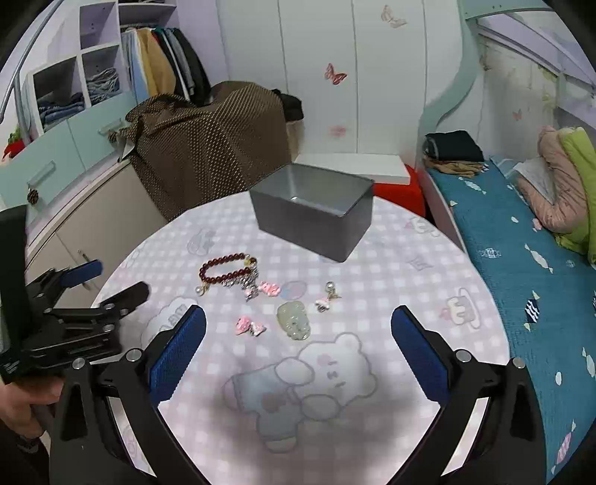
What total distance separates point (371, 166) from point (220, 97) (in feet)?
2.866

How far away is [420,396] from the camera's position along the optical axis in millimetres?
144

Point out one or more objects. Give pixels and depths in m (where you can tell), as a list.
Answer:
- pale green jade pendant (293,319): 0.219 m
- blue cover (522,261)
- grey open box (317,209): 0.240 m

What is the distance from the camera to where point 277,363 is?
0.624ft

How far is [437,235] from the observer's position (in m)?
0.283

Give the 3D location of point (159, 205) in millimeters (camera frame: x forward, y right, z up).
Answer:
(877, -608, 168)

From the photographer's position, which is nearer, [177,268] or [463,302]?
[463,302]

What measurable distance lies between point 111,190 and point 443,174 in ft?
4.836

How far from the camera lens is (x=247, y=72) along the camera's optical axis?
1054mm

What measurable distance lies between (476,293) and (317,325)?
19.2cm

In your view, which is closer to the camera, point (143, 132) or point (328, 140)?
point (143, 132)

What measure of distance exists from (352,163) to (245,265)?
1079 mm

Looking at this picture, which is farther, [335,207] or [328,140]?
[328,140]

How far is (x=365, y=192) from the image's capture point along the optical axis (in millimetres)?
258

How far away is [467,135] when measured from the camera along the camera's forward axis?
894 millimetres

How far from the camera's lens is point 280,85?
109.9 cm

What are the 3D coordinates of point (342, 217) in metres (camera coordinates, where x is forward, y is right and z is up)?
(0.228, 0.045, 0.026)

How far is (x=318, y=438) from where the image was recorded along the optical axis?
0.134 m
